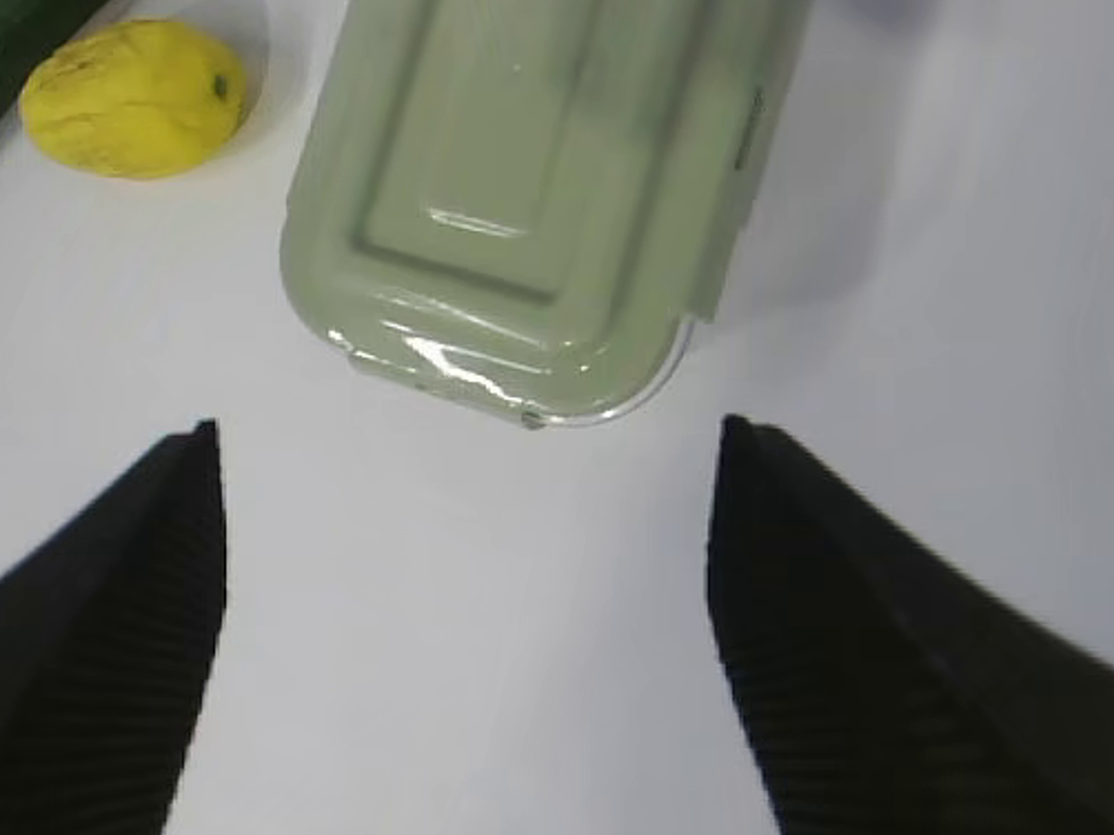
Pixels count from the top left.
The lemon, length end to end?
6.6 centimeters.
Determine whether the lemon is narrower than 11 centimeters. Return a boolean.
True
